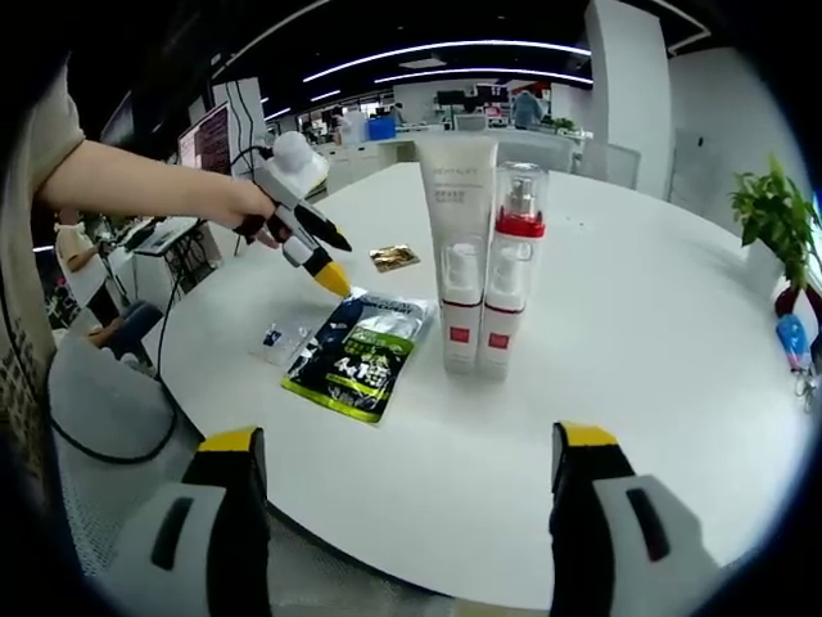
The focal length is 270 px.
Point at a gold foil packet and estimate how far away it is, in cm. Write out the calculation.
Pixel: (392, 257)
Endpoints: (374, 261), (414, 253)
Size in the image = √((414 - 374)² + (261 - 253)²) = 41 px
Actual size ≈ 6.3 cm
Depth = focal length × actual size / size in the image = 270 × 6.3 / 41 = 41.5 cm
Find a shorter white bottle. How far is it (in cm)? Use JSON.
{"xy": [460, 256], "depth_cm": 16.7}
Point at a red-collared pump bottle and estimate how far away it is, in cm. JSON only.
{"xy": [520, 180], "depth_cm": 16.1}
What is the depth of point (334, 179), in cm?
271.6
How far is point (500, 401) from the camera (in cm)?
20.6
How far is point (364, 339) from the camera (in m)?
0.28
